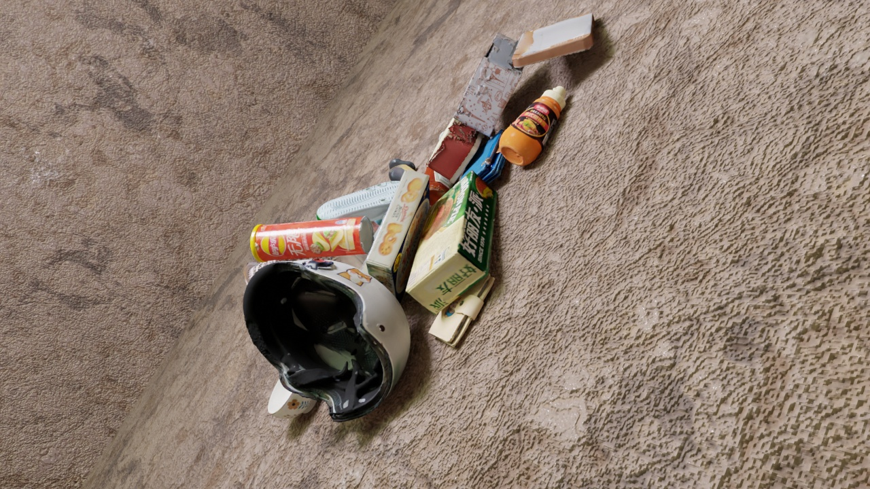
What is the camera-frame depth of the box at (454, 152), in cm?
116.3
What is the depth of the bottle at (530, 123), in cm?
100.3
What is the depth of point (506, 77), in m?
1.04
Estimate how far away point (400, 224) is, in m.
1.03
